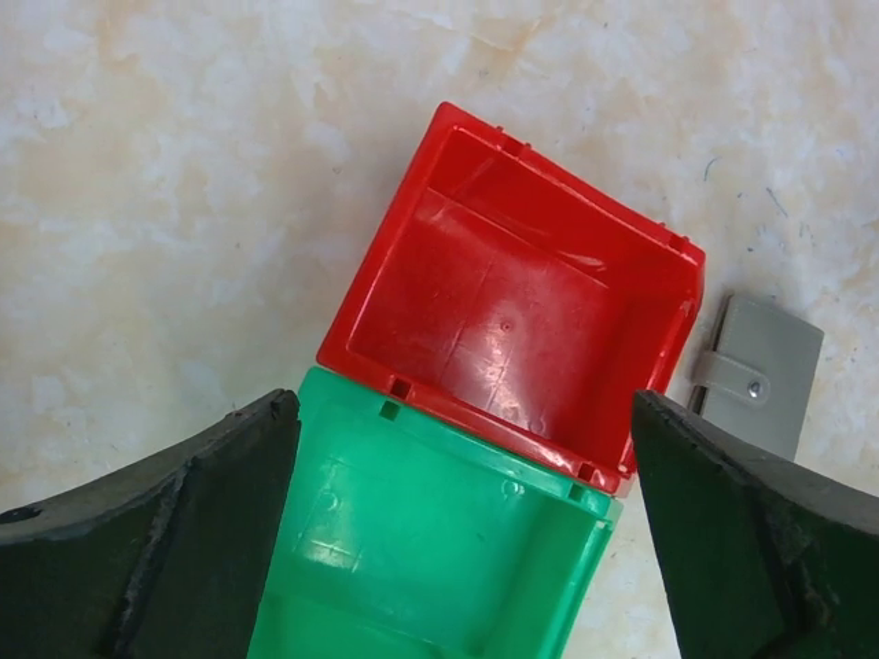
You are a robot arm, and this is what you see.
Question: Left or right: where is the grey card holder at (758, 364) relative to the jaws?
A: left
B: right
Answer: B

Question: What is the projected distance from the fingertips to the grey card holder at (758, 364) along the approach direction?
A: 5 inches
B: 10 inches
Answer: A

